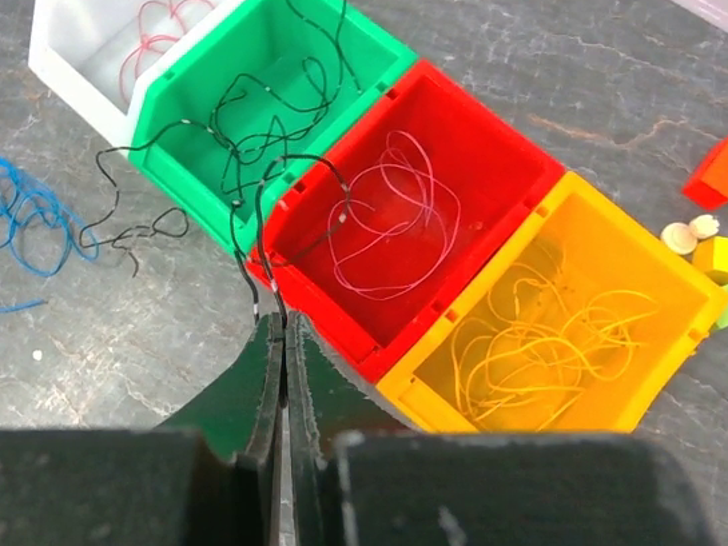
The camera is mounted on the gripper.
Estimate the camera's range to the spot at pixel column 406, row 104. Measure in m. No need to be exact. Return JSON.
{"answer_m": 0.39}

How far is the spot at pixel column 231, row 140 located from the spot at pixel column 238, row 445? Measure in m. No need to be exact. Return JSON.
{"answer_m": 0.41}

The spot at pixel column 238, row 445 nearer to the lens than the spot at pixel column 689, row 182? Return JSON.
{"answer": true}

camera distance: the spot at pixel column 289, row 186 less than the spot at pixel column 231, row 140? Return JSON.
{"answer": true}

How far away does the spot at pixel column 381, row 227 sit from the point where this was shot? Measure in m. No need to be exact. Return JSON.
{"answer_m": 0.44}

